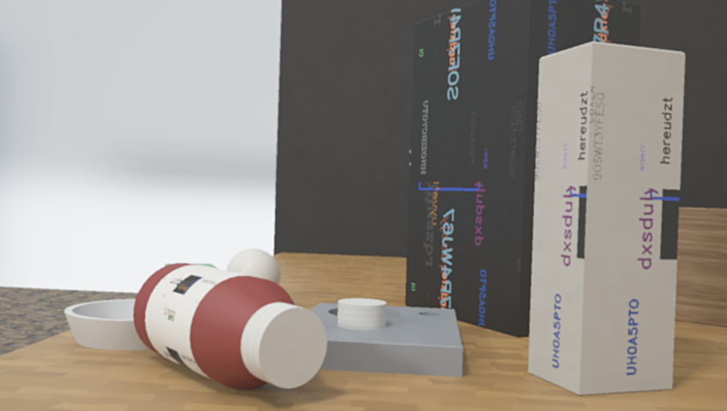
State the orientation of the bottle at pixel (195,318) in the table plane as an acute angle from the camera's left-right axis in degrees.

52

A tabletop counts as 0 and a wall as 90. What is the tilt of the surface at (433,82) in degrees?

90

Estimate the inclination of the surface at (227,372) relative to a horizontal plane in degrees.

53

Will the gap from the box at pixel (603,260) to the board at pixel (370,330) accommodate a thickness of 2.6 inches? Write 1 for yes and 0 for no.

0

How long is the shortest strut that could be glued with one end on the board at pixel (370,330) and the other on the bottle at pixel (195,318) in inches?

0.4

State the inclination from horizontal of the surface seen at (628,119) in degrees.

90

